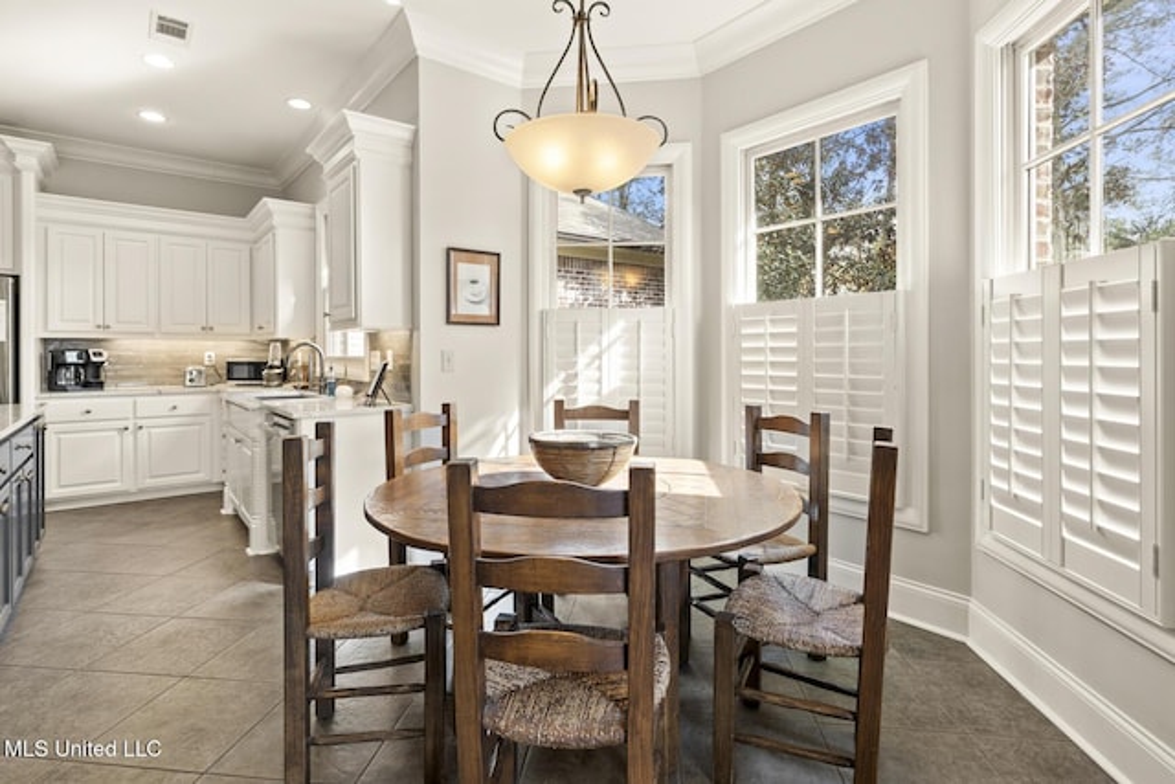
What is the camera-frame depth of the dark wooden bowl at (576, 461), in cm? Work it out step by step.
Edge pixels: (529, 443), (636, 450)
Real size across the line of sight ~ 32.0 cm
Size in the image = sqrt((636 - 529)**2 + (450 - 443)**2) = 107 px
Focal length ~ 620 px
Depth = focal length * real size / size in the image = 620 * 32.0 / 107 = 185.4 cm
